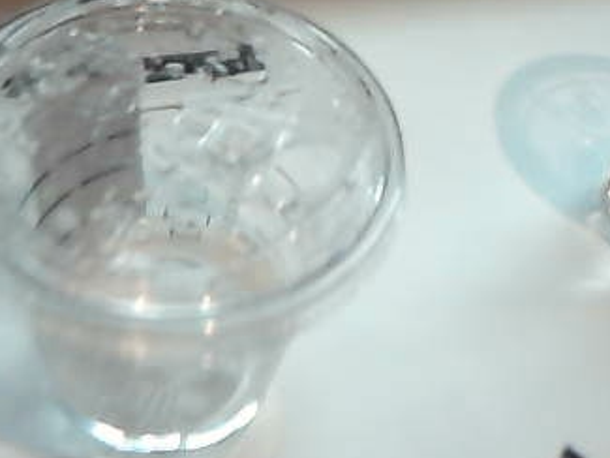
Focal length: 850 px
[request] need distance the surface at (597, 211) to the surface at (549, 327)
Give it in cm.
[reply] 6.0 centimetres.
[request] need distance the surface at (590, 145) to the surface at (496, 237)
Give it in cm.
[reply] 7.0 centimetres.
[request] need distance the surface at (496, 365) to the surface at (406, 286)
Give it in cm.
[reply] 3.8 centimetres.
[request] For this image, determine the depth of the surface at (590, 145). Give it in cm.
[reply] 34.4 centimetres.
